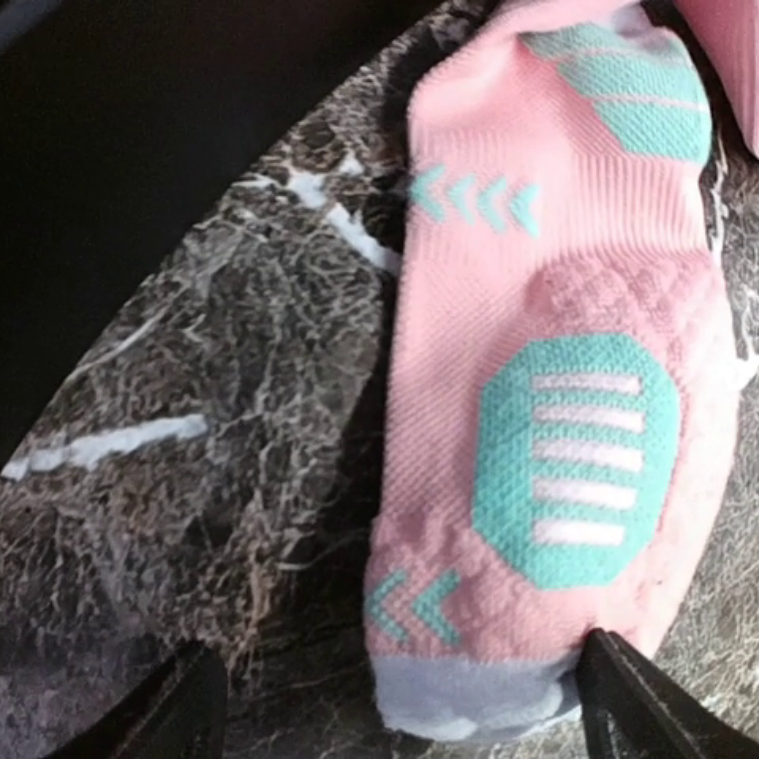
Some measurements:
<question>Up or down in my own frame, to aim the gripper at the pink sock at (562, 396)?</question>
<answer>up</answer>
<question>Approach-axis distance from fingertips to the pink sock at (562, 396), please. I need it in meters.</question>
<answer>0.026 m</answer>
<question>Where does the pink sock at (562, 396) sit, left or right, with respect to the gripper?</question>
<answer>right</answer>
